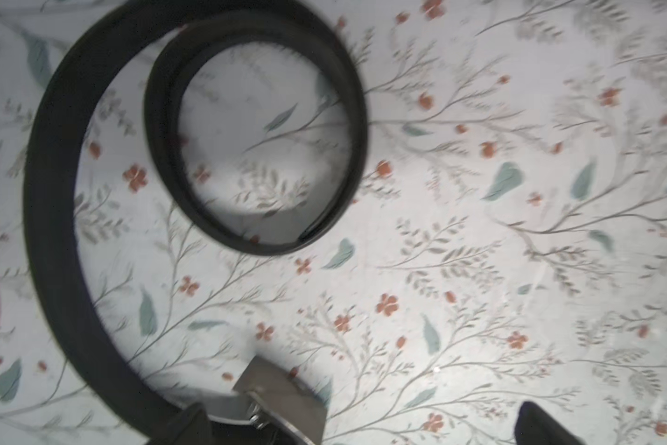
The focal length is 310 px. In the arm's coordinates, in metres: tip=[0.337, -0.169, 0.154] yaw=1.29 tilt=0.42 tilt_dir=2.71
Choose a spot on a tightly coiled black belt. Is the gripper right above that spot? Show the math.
Tightly coiled black belt: at (231, 11)
Where the gripper would land: (348, 301)
Gap right in the image ~ -0.070 m
Gap up in the image ~ 0.175 m
Image right, in the arm's axes = (cos(yaw), sin(yaw)) = (cos(1.29), sin(1.29)) = (0.277, 0.961)
Image up, in the arm's axes = (-sin(yaw), cos(yaw)) = (-0.961, 0.277)
Move = gap right * image right + gap up * image up = -0.070 * (0.277, 0.961) + 0.175 * (-0.961, 0.277) = (-0.188, -0.019) m
Goal = tip + move = (0.337, -0.169) + (-0.188, -0.019) = (0.149, -0.188) m
Distance to move = sqrt((-0.188)**2 + (-0.019)**2) = 0.189 m
Lined up (within 0.02 m)? 0.189 >= 0.02, so no
